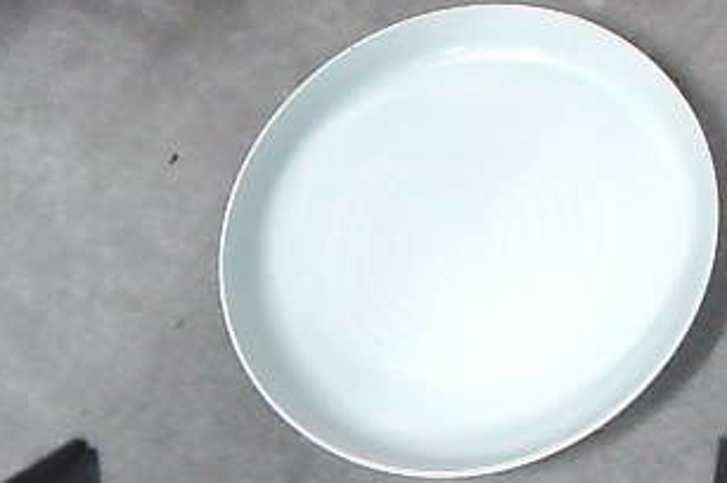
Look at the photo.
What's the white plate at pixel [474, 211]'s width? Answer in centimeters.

18.5

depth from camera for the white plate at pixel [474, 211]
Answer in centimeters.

40.2

